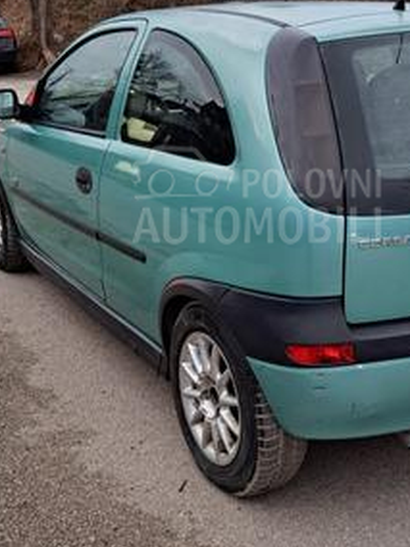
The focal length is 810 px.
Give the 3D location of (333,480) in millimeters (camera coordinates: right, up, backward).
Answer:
(463, -733, -2951)

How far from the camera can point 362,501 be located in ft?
9.28

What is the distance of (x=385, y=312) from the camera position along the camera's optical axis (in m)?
2.39

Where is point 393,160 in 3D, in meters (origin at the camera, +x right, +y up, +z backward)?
(0.57, 0.34, -2.39)

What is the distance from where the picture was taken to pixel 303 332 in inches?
92.9

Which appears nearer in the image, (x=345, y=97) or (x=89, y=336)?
(x=345, y=97)

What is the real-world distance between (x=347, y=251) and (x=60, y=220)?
2002 mm

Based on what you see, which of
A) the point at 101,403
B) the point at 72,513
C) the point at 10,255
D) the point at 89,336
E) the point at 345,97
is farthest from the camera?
the point at 10,255

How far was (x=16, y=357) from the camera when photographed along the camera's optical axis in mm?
4096

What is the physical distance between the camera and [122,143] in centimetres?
329

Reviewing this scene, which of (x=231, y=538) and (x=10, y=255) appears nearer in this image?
(x=231, y=538)

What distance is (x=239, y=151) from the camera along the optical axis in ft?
8.34

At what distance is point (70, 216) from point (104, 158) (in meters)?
0.52

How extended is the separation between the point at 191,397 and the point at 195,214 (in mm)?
684

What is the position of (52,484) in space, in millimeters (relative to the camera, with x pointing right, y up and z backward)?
(-543, -751, -3049)

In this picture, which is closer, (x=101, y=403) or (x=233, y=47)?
(x=233, y=47)

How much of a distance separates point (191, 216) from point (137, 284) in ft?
1.78

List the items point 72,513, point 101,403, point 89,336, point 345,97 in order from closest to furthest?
point 345,97 < point 72,513 < point 101,403 < point 89,336

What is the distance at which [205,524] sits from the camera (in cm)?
277

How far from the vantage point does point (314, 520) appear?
2.75 m

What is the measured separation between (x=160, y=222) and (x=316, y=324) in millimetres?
837

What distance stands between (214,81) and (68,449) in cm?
155

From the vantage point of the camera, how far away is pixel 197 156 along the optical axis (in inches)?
109
